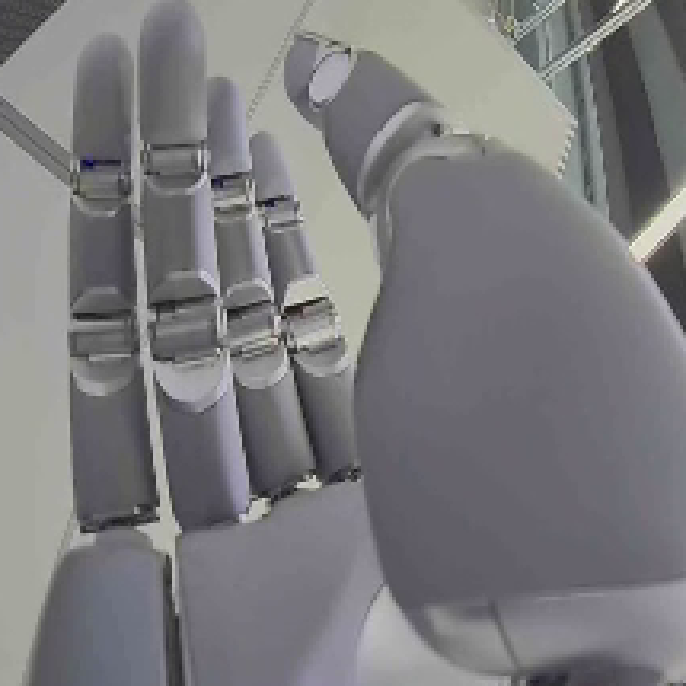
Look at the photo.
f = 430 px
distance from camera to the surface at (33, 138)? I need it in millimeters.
It's roughly 685mm from the lens.
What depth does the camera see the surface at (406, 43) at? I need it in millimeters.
Looks like 865mm.
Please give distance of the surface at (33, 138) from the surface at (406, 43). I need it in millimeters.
roughly 820mm
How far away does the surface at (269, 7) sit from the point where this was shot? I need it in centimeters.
About 77.4cm.
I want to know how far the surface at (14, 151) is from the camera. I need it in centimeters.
The surface at (14, 151) sits about 66.6cm away.
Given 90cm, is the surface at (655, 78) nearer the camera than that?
no
